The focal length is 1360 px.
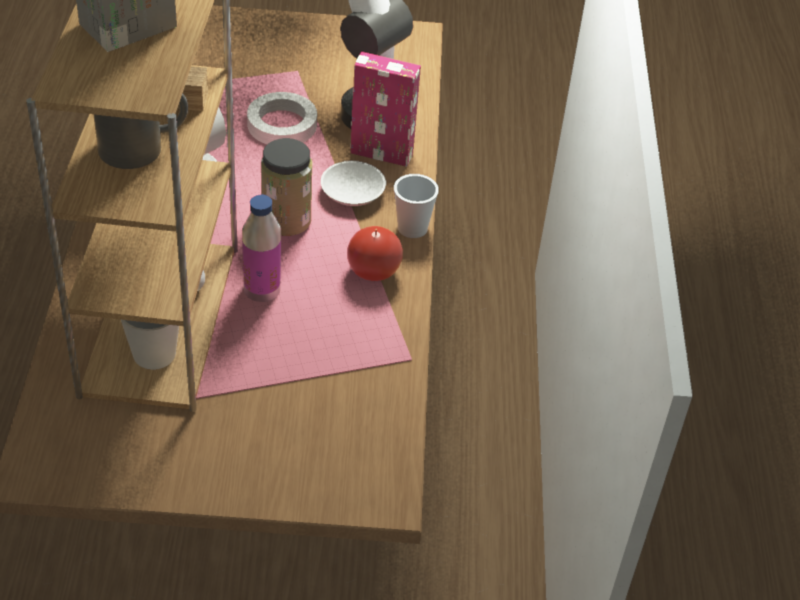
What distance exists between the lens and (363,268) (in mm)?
1925

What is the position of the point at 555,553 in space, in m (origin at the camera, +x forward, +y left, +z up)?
(2.262, -0.259, -0.423)

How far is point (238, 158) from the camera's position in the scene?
84.37 inches

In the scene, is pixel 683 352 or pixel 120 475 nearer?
pixel 683 352

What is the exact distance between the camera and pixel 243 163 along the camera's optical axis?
2135mm

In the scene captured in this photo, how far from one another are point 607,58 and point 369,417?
0.713 m

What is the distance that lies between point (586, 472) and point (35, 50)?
1.987m

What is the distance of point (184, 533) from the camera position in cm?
238.1

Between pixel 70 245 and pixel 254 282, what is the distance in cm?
29.7

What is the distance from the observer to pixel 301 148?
1.958m

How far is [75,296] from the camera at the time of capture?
167.8 centimetres

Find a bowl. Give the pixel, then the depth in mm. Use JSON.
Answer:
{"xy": [353, 183], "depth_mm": 2111}

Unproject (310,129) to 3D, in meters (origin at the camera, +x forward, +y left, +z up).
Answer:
(2.177, 0.144, 0.274)

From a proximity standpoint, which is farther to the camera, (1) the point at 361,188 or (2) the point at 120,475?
(1) the point at 361,188

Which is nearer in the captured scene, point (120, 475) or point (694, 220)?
point (120, 475)

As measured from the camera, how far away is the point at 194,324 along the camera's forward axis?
1.873 metres

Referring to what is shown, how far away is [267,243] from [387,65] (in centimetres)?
38.2

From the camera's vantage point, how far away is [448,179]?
309.8 centimetres

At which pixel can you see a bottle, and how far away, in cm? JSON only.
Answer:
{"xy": [261, 251], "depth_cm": 185.5}
